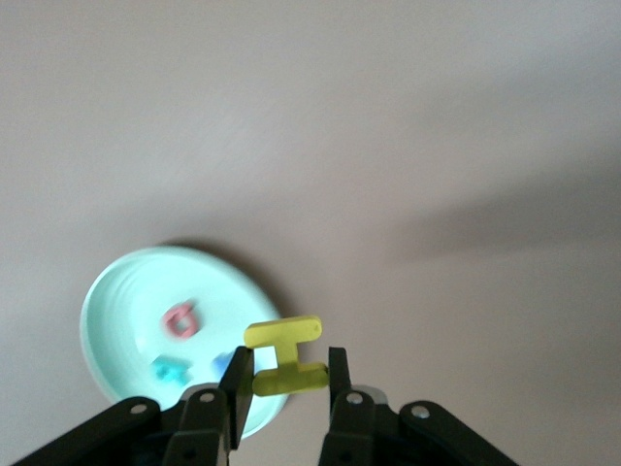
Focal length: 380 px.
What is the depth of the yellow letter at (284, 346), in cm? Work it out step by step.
True size ≈ 2.9 cm
Edge pixels: (280, 320), (293, 393)
Apparent size = √((293 - 280)² + (393 - 320)²) = 74 px
Distance = focal length × true size / apparent size = 380 × 2.9 / 74 = 14.9 cm
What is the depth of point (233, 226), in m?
0.316
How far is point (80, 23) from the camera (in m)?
0.290
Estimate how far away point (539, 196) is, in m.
0.265
